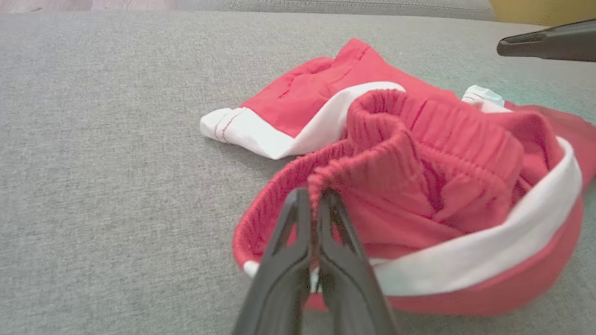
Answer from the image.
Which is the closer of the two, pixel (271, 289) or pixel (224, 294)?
Pixel (271, 289)
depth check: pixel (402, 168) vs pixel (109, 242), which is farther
Pixel (109, 242)
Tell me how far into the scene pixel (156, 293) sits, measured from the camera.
14.4 cm
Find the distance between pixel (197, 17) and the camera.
33.7 cm
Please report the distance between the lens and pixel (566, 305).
16.7 cm
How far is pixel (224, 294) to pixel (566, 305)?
16.4 cm
